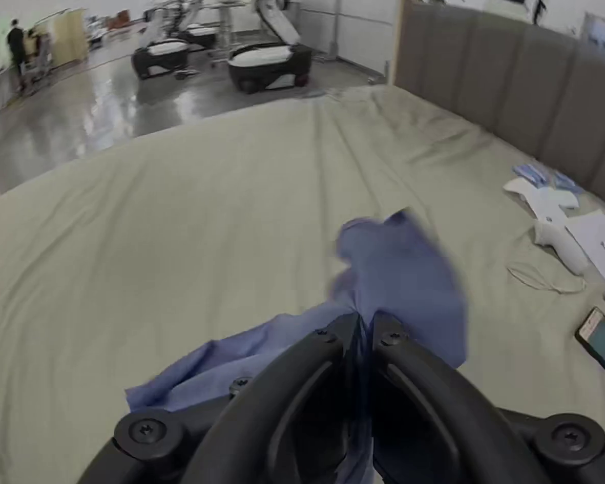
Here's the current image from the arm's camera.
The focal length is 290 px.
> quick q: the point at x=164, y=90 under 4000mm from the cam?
Yes
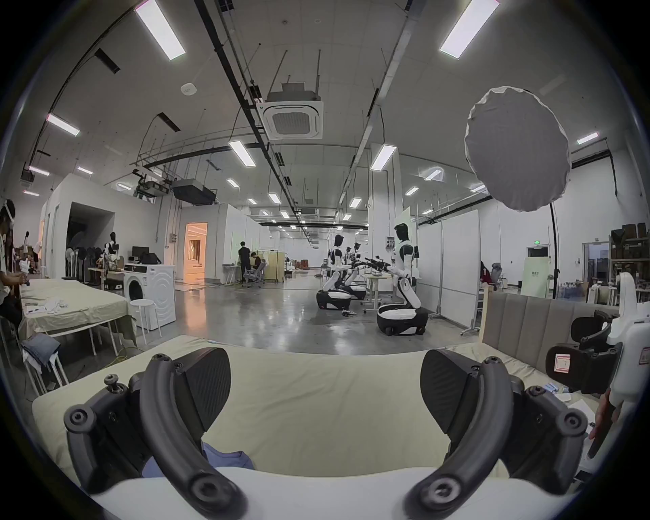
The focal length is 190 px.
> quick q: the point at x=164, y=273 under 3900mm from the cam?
Yes
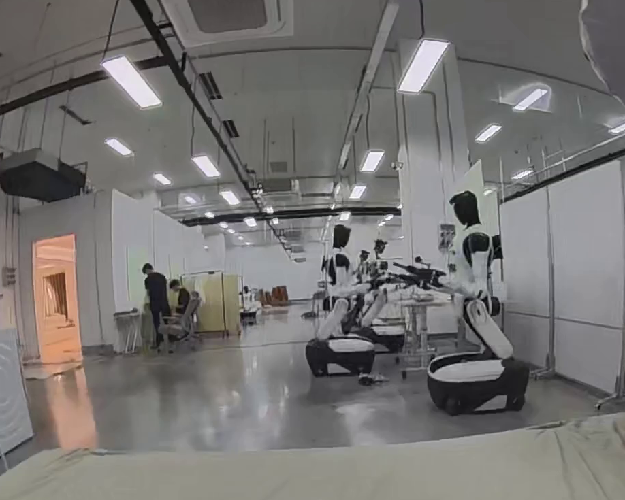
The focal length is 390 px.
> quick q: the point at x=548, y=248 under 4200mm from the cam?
Yes
